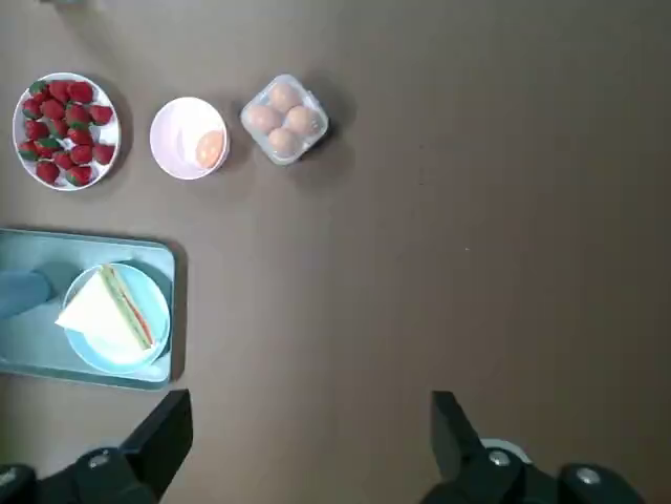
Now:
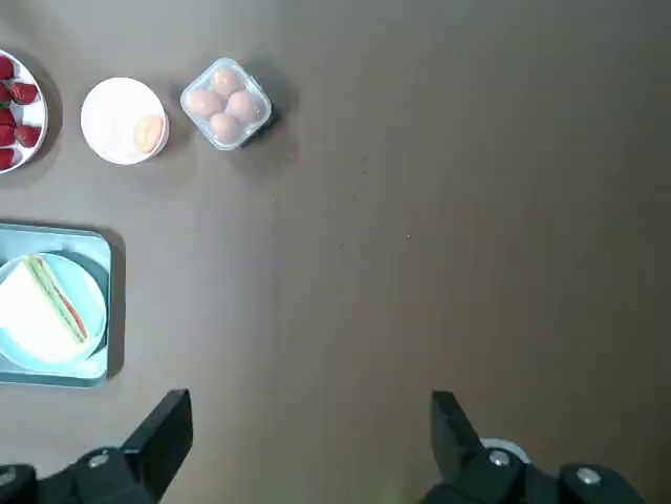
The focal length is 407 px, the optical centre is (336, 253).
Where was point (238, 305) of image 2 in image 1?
[293, 315]
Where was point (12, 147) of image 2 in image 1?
[89, 165]
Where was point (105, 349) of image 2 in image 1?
[168, 353]
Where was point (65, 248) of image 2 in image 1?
[134, 258]
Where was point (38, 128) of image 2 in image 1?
[112, 147]
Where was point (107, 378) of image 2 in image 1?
[170, 381]
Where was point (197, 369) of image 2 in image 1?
[253, 377]
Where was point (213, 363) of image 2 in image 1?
[268, 372]
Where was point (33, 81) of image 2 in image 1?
[108, 103]
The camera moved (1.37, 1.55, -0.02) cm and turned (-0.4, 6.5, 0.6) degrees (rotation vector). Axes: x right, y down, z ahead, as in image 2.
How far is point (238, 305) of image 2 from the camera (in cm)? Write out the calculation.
Same point in image 1: (293, 315)
Lens distortion: small
Corrected for the turn = (293, 315) rotated by (0.4, -6.5, -0.6) degrees = (246, 314)
Parallax in y = 314 − 305 = 9 px, too small to triangulate
Estimated depth ≈ 63.9 cm
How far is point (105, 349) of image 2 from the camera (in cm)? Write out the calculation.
Same point in image 1: (168, 353)
Lens distortion: small
Corrected for the turn = (168, 353) rotated by (0.4, -6.5, -0.6) degrees = (113, 358)
Parallax in y = 358 − 349 = 9 px, too small to triangulate
Estimated depth ≈ 63.4 cm
